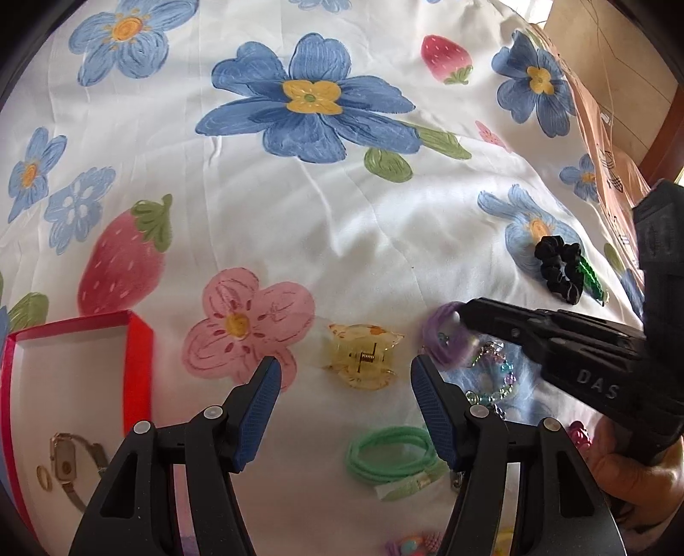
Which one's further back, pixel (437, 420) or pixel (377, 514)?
Pixel (377, 514)
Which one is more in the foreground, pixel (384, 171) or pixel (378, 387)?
Pixel (378, 387)
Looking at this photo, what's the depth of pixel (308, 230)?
Roughly 17.5 centimetres
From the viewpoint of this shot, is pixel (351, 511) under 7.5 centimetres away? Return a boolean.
False
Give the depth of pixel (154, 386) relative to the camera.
Roughly 11.8 centimetres
